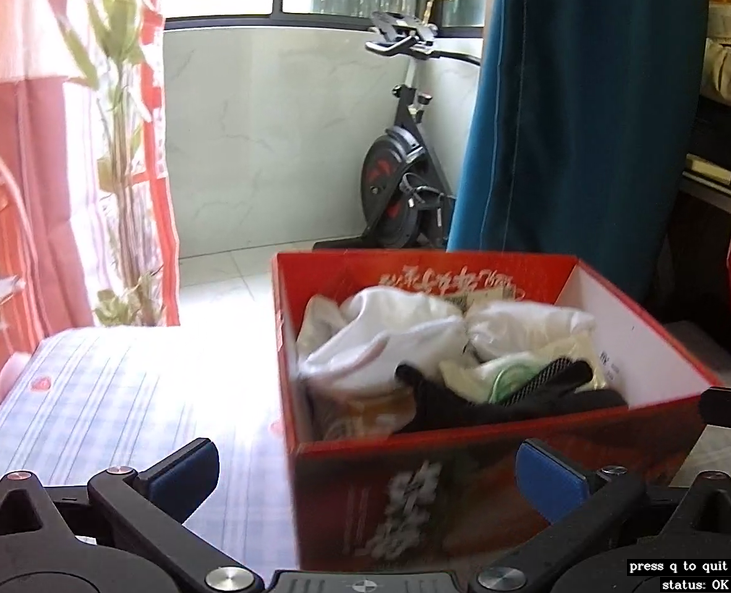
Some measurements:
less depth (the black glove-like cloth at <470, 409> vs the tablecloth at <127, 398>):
the black glove-like cloth
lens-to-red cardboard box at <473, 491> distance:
23.2 centimetres
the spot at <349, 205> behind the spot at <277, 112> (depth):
31.3 centimetres
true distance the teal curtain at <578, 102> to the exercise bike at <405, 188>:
93.5 centimetres
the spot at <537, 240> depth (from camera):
54.7 centimetres
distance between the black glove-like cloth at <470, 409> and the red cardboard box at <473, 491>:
5.2 centimetres
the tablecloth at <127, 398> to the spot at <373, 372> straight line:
26.1 centimetres
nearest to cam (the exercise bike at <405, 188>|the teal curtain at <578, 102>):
the teal curtain
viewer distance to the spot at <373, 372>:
28.2 centimetres
